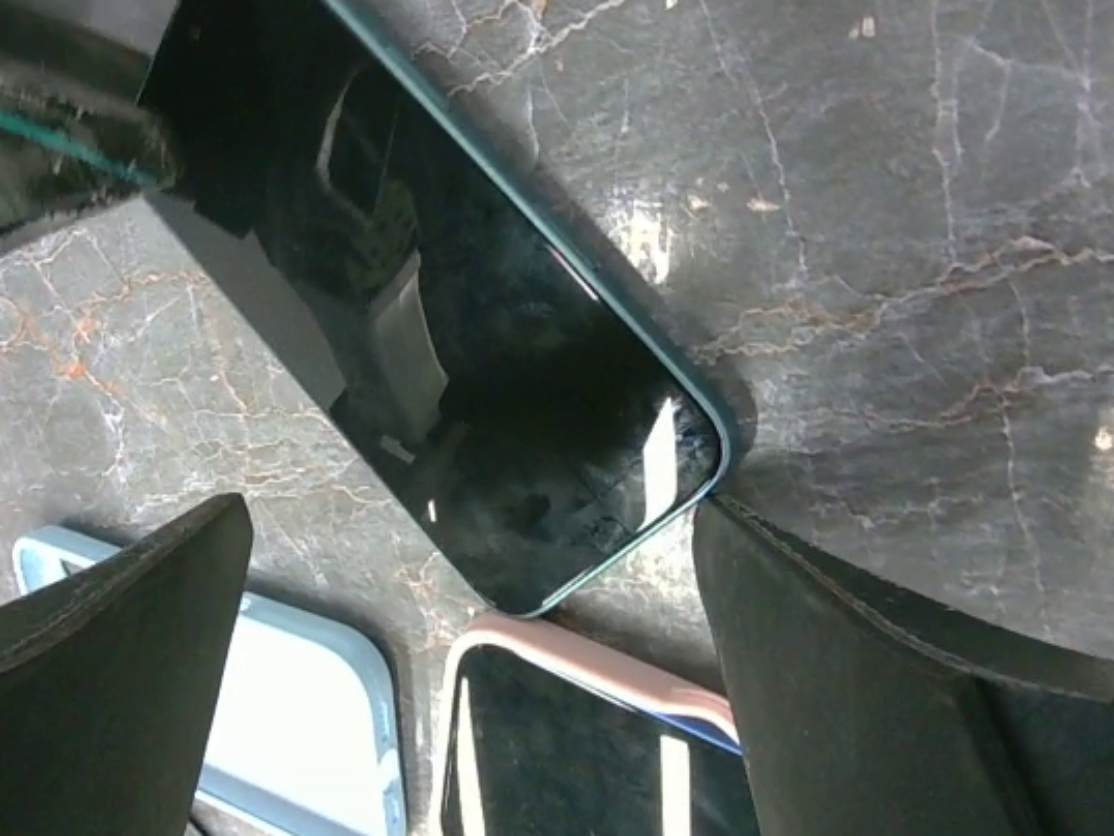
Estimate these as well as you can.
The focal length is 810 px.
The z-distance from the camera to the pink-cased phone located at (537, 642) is 16.9 cm.
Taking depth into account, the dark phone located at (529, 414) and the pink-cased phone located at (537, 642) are 4.9 cm apart.
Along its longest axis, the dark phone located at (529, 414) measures 14.8 cm.
